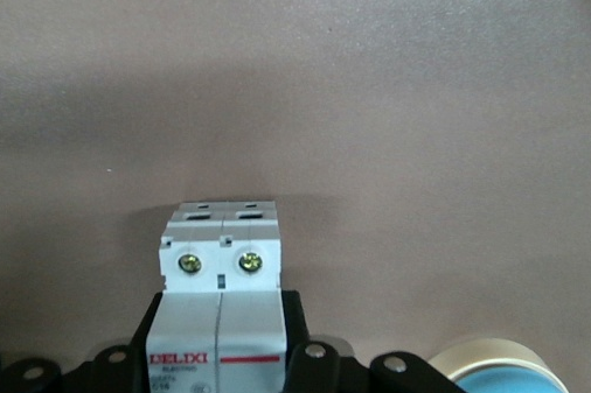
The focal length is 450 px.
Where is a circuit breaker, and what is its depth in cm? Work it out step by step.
Position in the image: (218, 336)
Edges: (155, 315), (283, 315)
Size in pixels = 283 - 155 = 128 px
Real size ≈ 3.6 cm
Distance = focal length * real size / size in pixels = 450 * 3.6 / 128 = 12.7 cm
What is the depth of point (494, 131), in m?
0.166
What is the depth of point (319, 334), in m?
0.185
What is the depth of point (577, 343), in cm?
18.6
